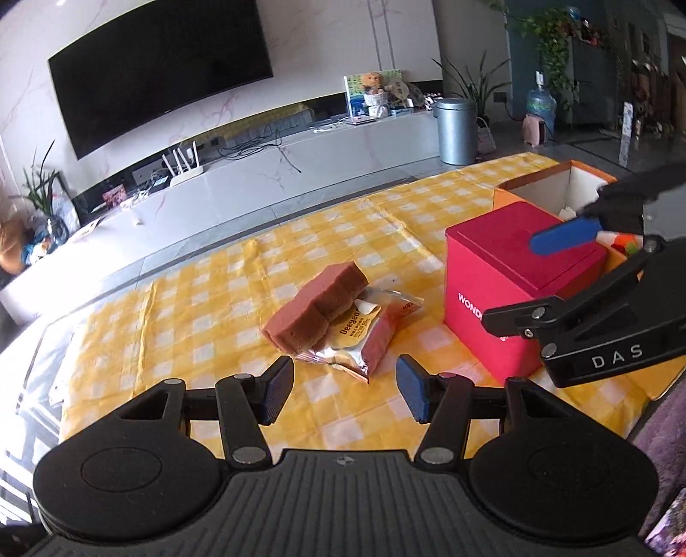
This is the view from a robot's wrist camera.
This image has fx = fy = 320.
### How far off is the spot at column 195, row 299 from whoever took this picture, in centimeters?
Around 46.3 cm.

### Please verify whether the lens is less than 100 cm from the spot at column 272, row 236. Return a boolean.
True

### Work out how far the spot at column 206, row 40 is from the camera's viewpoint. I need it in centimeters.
The camera is 116.6 cm from the spot at column 206, row 40.

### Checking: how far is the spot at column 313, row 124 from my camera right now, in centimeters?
Approximately 178.1 cm.

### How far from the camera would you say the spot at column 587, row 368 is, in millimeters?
92 mm, roughly.

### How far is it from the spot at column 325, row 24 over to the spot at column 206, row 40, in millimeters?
697 mm or so.

